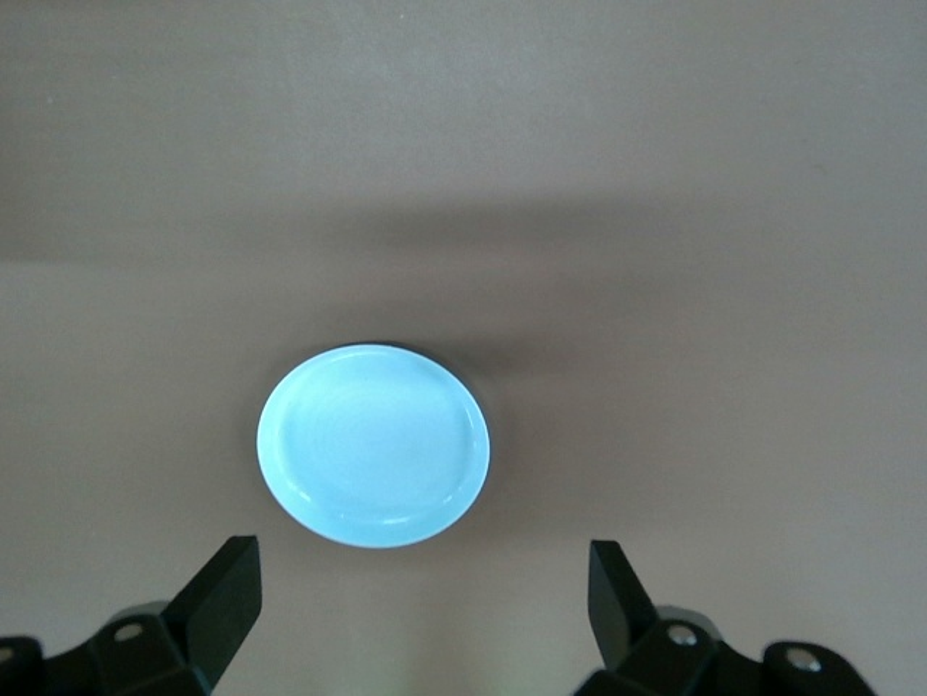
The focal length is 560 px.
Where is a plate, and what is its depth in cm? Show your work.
Pixel: (374, 438)
Edge pixels: (257, 445), (488, 445)
Size in the image = 488 − 257 = 231 px
True size ≈ 18.6 cm
Distance from the camera = focal length × true size ÷ size in the image = 560 × 18.6 ÷ 231 = 45.1 cm
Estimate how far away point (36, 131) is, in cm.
37.6
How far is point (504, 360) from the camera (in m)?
0.441
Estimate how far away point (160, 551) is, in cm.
49.7
